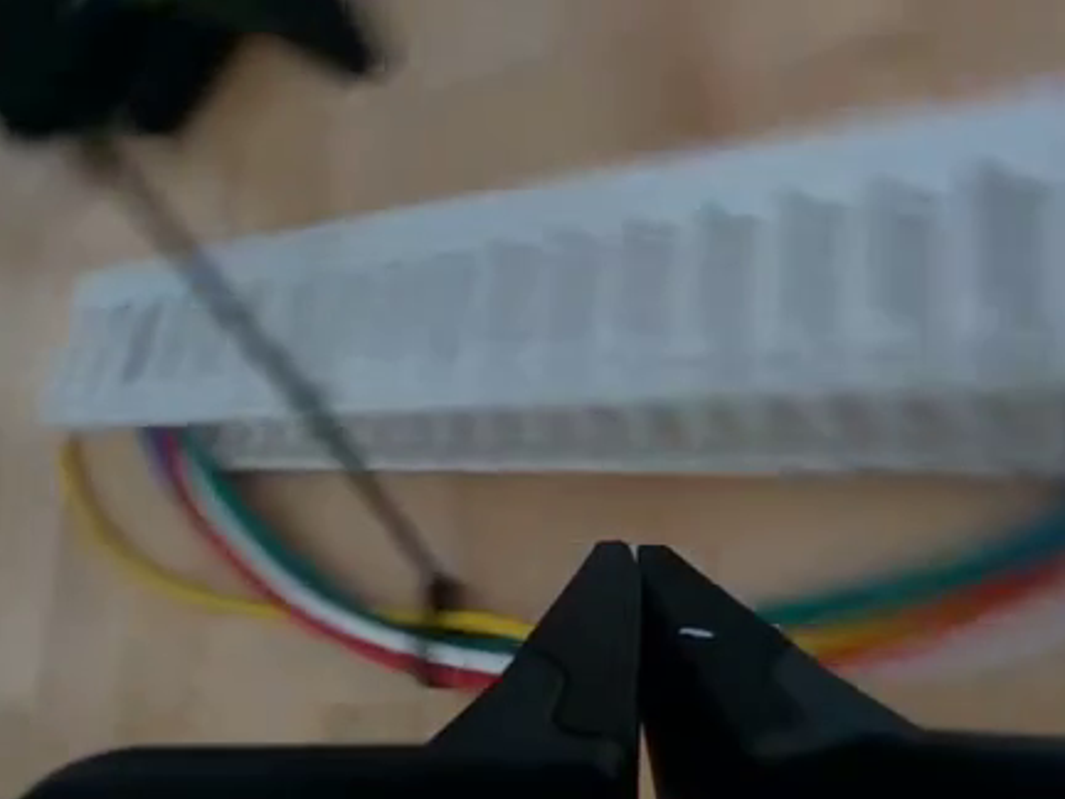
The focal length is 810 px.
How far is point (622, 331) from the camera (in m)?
0.15
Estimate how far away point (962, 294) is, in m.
0.12
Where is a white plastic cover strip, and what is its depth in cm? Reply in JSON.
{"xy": [933, 289], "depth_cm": 12.5}
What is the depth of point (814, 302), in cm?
13.3
